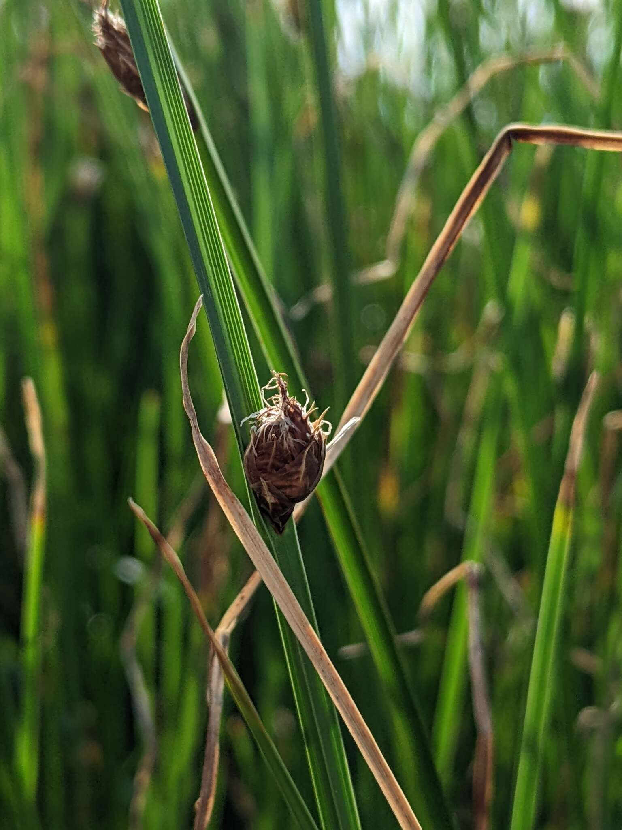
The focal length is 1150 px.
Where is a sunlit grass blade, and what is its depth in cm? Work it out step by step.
Position in the image: (326, 490)
Edges: (182, 65), (443, 821)
Apparent size = √((443 − 182)² + (821 − 65)²) = 800 px
Physical size ≈ 10.0 cm
Distance = focal length × physical size / apparent size = 1150 × 10.0 / 800 = 14.4 cm
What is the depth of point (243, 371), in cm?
12.7
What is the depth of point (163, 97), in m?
0.123
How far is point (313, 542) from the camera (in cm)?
19.2
